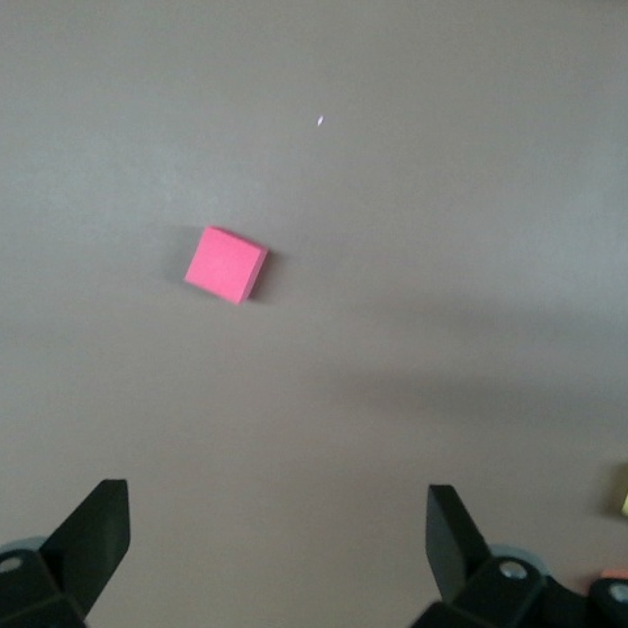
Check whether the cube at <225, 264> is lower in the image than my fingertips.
No.
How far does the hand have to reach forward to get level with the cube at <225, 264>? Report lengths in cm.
Roughly 34.6 cm.
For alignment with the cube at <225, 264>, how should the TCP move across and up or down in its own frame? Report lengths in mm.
You'd move 74 mm to the left and 86 mm up.
